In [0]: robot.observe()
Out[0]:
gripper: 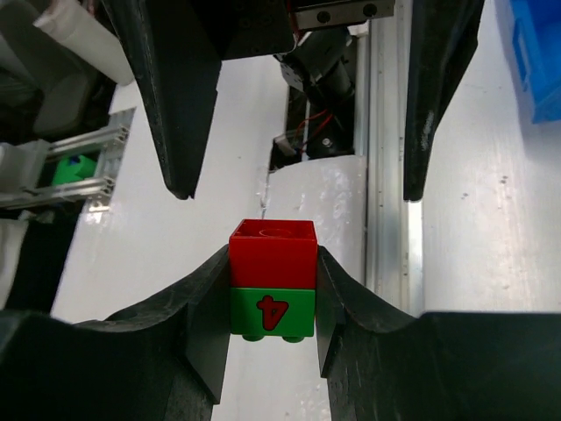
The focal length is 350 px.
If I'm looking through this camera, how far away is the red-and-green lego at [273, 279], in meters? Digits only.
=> 0.124
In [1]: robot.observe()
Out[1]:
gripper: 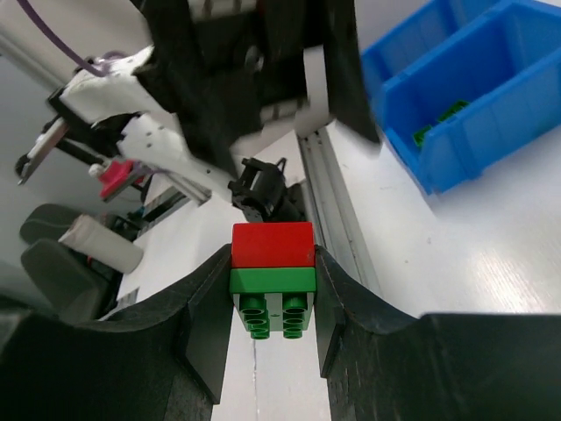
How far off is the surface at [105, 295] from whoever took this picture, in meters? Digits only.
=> 2.011
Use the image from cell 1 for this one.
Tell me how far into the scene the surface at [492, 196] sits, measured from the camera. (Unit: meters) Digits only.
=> 0.435
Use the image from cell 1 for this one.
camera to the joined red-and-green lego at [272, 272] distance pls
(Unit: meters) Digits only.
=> 0.123
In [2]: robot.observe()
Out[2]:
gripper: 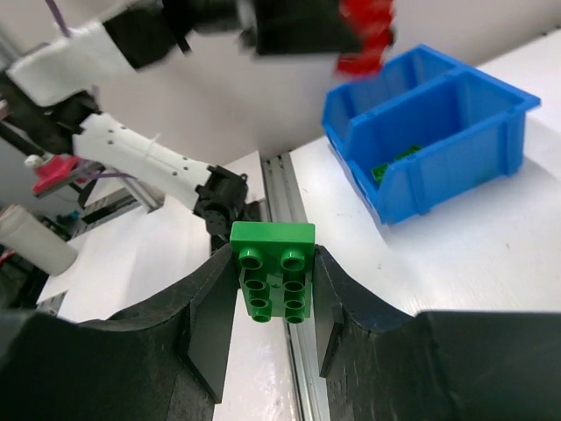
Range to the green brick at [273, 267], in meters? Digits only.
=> 0.134
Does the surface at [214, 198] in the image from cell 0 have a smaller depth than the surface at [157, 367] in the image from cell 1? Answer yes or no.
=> No
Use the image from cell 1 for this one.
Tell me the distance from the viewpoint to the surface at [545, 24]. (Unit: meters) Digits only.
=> 0.418
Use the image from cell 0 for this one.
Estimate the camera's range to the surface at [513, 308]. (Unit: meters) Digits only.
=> 0.326
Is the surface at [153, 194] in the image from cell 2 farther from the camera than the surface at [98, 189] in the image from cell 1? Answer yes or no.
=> No
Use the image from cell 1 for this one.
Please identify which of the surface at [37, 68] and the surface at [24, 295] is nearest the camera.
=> surface at [37, 68]
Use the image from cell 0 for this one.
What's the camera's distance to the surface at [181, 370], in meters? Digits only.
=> 0.073
